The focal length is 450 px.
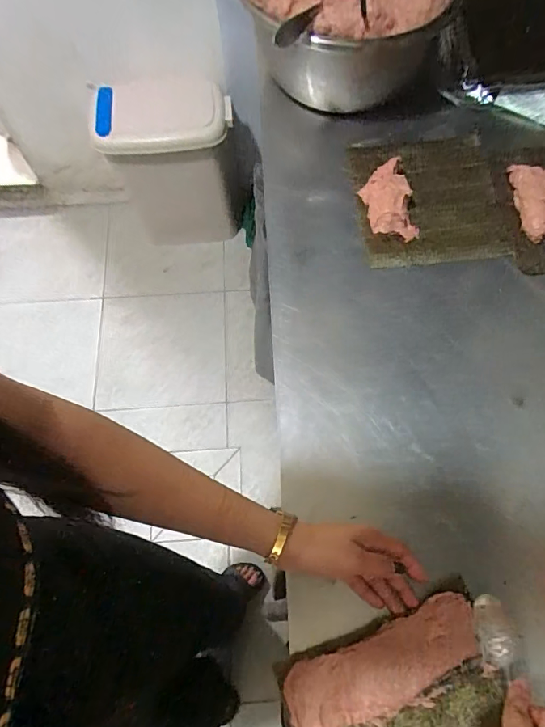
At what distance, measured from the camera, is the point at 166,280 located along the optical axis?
5.408 ft

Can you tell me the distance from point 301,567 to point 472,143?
586mm

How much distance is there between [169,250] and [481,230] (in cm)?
121.4

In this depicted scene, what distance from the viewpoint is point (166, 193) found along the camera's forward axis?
5.167ft

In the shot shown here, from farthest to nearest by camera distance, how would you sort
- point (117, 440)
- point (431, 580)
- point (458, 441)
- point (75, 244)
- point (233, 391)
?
point (75, 244)
point (233, 391)
point (458, 441)
point (431, 580)
point (117, 440)

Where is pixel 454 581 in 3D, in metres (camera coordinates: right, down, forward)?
(0.178, 0.214, 0.407)

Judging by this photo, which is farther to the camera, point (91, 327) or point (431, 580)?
point (91, 327)

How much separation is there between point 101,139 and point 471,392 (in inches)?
46.42

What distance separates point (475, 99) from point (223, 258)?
1.058 m

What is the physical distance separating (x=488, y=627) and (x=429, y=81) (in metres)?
0.638

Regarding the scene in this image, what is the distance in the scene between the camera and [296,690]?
37.1 cm

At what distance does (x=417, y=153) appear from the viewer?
64.8 cm

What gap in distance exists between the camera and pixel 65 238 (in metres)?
1.686

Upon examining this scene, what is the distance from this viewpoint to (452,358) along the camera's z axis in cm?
51.1

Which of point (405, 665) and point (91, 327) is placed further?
point (91, 327)

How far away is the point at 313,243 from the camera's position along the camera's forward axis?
0.614 metres

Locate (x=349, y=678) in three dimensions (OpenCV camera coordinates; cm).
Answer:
(6.9, 28.2, 37.1)

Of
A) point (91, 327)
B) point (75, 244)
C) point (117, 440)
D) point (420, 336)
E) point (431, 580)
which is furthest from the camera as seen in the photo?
point (75, 244)

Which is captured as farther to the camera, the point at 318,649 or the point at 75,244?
the point at 75,244

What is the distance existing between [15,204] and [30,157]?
0.634ft

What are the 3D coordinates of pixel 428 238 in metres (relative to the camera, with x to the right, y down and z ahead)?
(0.202, -0.155, 0.583)

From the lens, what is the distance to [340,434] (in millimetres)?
486

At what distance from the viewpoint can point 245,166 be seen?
139.7 centimetres
